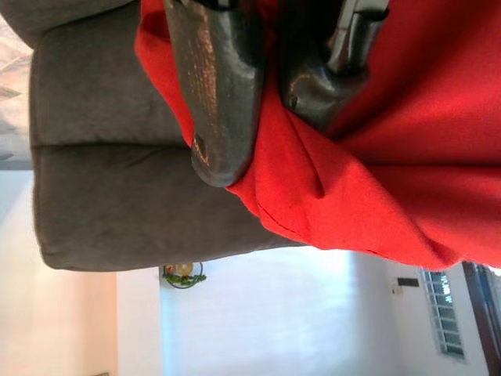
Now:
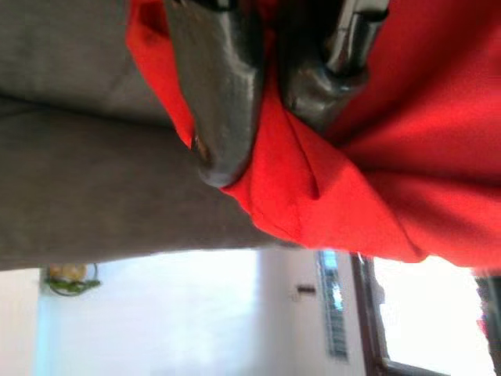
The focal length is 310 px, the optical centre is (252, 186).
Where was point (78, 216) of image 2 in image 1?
[195, 227]
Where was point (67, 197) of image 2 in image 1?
[186, 213]
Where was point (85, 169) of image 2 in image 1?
[196, 191]
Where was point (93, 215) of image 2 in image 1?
[205, 225]
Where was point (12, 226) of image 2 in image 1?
[154, 237]
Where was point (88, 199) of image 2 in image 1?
[200, 213]
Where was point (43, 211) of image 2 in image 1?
[171, 225]
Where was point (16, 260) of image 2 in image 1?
[157, 261]
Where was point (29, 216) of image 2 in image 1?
[163, 229]
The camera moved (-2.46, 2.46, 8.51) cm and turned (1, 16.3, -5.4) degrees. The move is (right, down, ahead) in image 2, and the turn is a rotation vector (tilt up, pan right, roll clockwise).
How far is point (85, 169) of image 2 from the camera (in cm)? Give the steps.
In image 1: (196, 191)
Lens distortion: small
Corrected for the turn = (196, 191) rotated by (-1, -16.3, 5.4) degrees = (97, 187)
Shift in y = 187 - 169 = 18 px
Pixels from centre = 187 - 186 = 1 px
Depth = (focal length * move down - pixels from centre * move ahead) / shift = (310 * 2.46 - 1 * 8.51) / 18 = (762.6 - 8.51) / 18 = 754.09 / 18 = 41.9 cm
